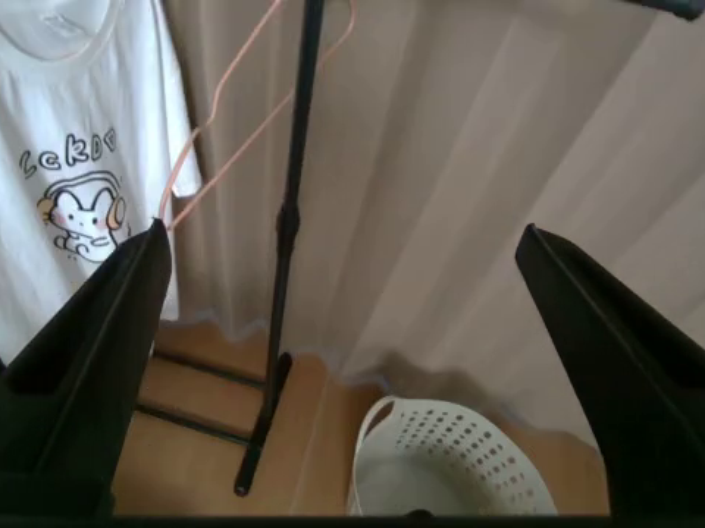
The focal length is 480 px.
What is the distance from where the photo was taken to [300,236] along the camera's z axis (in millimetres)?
997

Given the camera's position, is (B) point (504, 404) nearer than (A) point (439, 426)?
No

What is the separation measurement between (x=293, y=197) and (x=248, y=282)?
0.644 m

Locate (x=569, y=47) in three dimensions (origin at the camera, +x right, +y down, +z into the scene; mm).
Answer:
(272, -273, 626)

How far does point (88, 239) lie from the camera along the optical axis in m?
0.720

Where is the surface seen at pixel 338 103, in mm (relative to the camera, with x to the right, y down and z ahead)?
(-22, -252, 752)

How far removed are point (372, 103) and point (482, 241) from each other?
32.8cm

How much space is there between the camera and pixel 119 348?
0.312 ft

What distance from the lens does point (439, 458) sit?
124.3cm

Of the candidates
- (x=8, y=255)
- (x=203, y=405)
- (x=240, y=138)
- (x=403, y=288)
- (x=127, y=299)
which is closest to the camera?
(x=127, y=299)

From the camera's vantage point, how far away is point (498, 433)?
3.534 feet

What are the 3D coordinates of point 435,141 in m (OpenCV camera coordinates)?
(0.128, -0.191, 0.761)

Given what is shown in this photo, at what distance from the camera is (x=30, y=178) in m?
0.578

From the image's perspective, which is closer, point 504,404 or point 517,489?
point 517,489

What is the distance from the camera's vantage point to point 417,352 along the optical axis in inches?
49.25

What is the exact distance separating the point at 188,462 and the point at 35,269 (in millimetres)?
732

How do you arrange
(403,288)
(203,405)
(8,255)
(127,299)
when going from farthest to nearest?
(203,405) > (403,288) > (8,255) > (127,299)

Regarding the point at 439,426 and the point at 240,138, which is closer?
the point at 240,138

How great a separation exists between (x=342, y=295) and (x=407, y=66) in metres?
0.610

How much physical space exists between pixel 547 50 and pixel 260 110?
453 millimetres

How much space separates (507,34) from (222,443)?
43.96 inches

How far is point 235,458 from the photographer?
1.221 m

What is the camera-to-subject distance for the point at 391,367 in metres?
1.372
